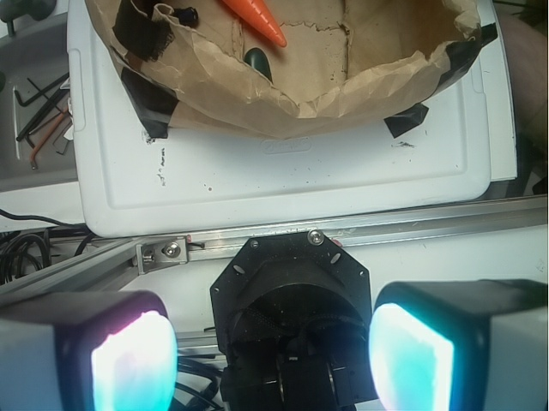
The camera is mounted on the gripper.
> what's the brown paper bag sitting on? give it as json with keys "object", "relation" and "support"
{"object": "brown paper bag", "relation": "on", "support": "white plastic lid or board"}
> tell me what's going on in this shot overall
an open brown paper bag with black tape on it sits on a white plastic surface, with an orange pointed object and a dark green one inside. metal rails run below it, and there's a grey tray of tools at the left. a black mount and two brightly glowing gripper parts fill the bottom of the view.
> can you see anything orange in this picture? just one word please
yes
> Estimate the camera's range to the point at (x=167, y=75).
0.159 m
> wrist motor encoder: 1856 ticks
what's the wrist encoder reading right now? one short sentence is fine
the wrist motor encoder reads 1856 ticks.
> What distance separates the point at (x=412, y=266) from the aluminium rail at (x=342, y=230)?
0.087 m
